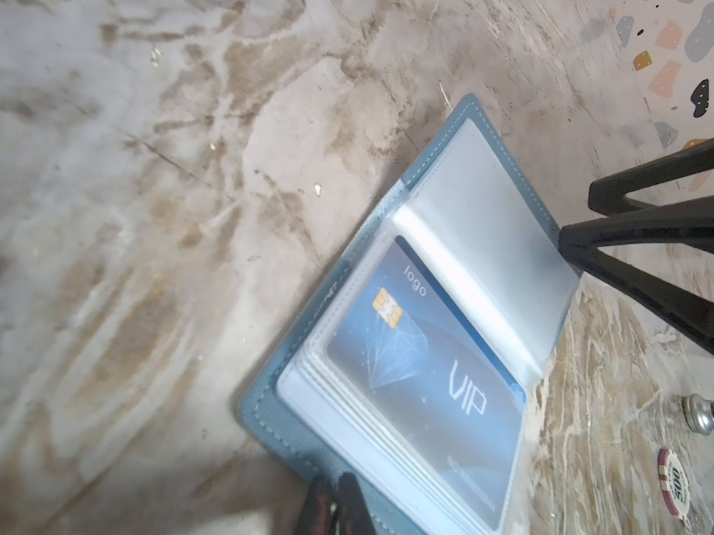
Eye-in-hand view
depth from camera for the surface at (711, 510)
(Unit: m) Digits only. 0.270
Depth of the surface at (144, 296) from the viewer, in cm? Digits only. 8.3
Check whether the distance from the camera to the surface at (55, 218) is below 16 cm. Yes.
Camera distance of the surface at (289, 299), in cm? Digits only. 10.7
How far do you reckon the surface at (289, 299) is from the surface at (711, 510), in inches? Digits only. 14.4
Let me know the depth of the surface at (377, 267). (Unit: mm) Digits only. 117
